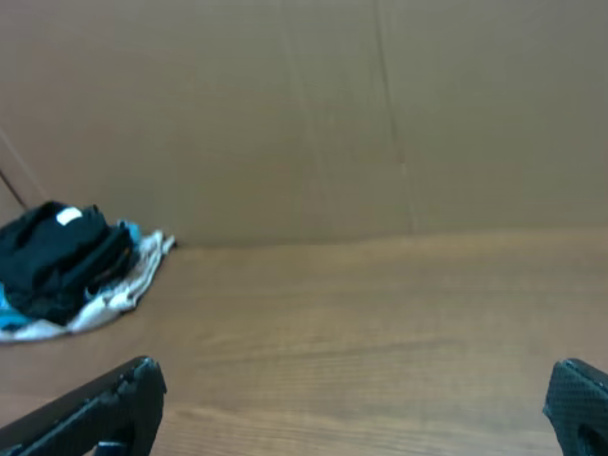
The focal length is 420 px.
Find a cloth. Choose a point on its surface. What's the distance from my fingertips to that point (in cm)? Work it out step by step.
Where the fingertips would meet: pixel (354, 380), depth ~ 9.5 cm
Cloth: pixel (50, 253), depth ~ 65.3 cm
Forward = object depth - fingertip depth = 65.3 - 9.5 = 55.8 cm
Right of the fingertips ~ -48.4 cm
Down from the fingertips ~ 0.6 cm
Distance = sqrt(forward**2 + right**2 + down**2) = sqrt(55.8**2 + (-48.4)**2 + 0.6**2) = 73.9 cm
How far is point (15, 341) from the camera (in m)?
0.70
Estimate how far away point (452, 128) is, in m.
0.63
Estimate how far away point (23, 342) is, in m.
0.69
